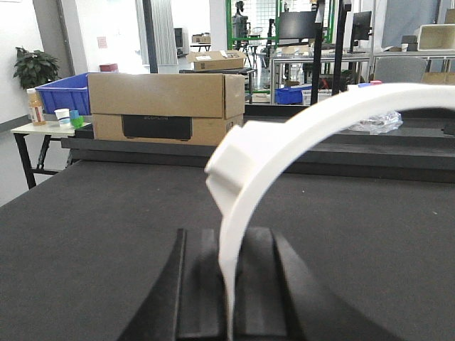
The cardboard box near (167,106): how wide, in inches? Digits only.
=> 8.2
